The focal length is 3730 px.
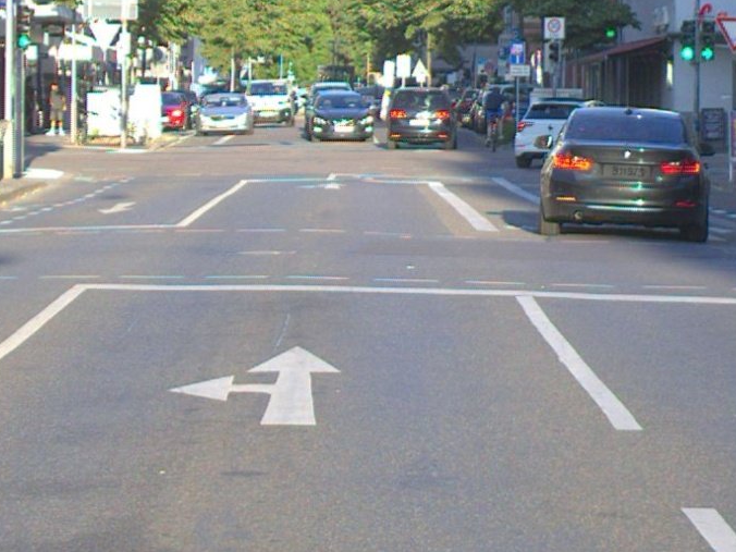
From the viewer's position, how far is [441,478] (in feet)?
45.9

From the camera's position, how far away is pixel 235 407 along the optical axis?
16.8 meters

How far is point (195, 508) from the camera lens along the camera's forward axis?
12939 mm

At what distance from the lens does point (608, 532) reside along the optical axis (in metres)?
12.5

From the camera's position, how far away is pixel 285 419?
638 inches

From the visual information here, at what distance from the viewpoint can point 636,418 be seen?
16.6 metres

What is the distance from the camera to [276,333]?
2154 cm

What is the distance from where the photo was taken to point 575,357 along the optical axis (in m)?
20.2

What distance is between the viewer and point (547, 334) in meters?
21.6
